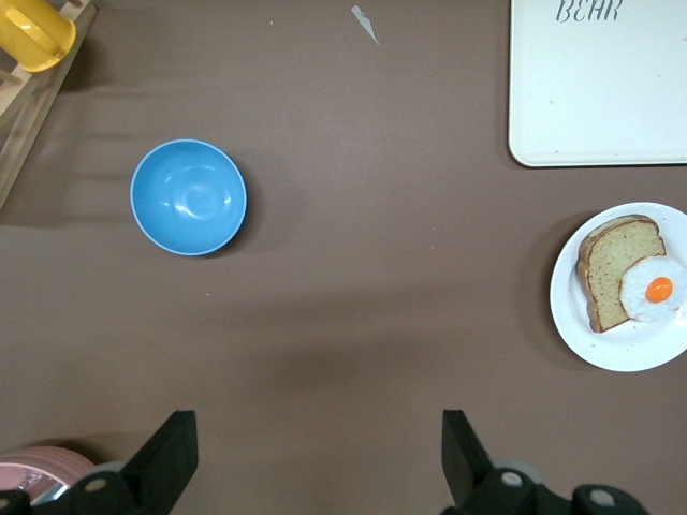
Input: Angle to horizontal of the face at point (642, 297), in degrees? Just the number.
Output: 8
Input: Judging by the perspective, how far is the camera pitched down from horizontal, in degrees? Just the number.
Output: 84
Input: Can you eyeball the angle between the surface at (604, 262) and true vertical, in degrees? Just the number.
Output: 81
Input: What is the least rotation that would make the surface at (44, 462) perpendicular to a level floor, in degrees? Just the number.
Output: 10
